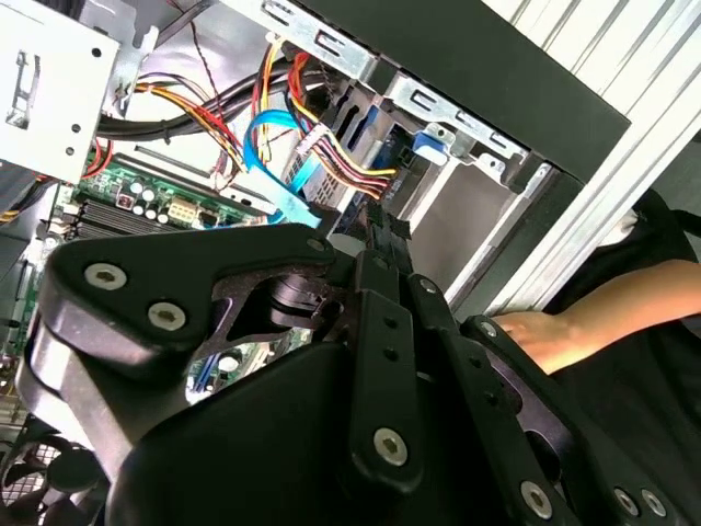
Of the two, the spot at 262,467 and the spot at 661,281, the one nearest the camera is the spot at 262,467.
The distance separating the spot at 36,444 and the spot at 351,431 is roughly 0.408 meters.
Of the spot at 335,251 and the spot at 268,205, the lower depth value goes to the spot at 335,251.
The real-world distance between the spot at 268,205 and the spot at 262,467 is approximately 0.327 meters.
The depth of the spot at 36,444 is 0.353 meters.
Seen from the camera, the spot at 351,431 lies at a depth of 0.063 meters.
